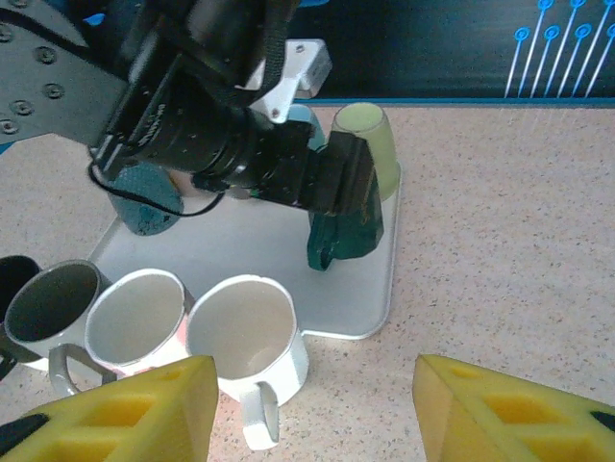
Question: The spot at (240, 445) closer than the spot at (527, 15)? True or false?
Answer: True

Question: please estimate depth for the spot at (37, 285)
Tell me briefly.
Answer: Approximately 13 inches.

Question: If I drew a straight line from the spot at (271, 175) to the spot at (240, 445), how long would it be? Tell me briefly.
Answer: Looks like 9 inches.

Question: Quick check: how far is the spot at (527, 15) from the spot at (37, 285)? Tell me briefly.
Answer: Looks like 26 inches.

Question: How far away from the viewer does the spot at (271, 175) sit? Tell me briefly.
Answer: 11 inches.

